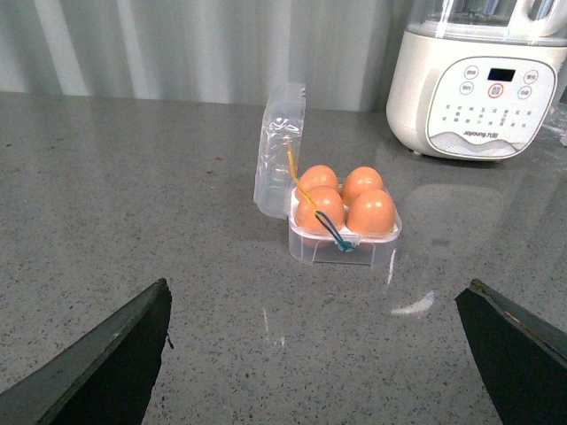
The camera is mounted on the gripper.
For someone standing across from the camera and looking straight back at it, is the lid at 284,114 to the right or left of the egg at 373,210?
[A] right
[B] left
[A] right
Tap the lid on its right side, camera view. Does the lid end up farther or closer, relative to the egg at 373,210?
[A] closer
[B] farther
[B] farther
